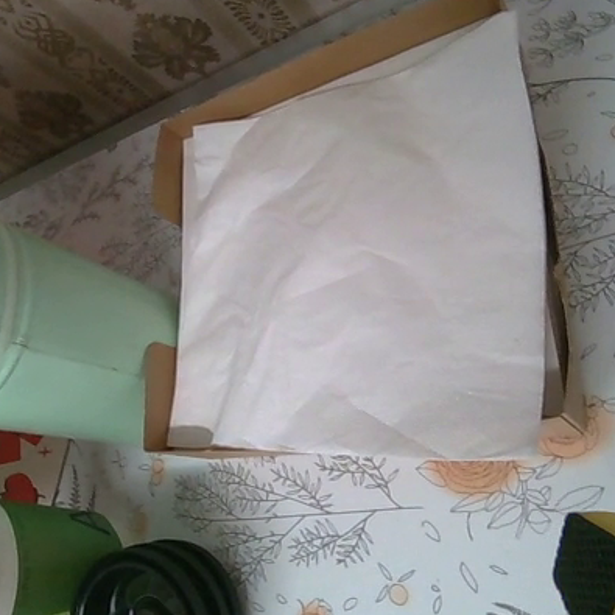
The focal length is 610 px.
Before approaching the brown box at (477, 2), the arm must first move 106 millimeters right and 84 millimeters up.
Only counting the approach direction, the brown box is forward of the fingertip plane by 251 millimeters.
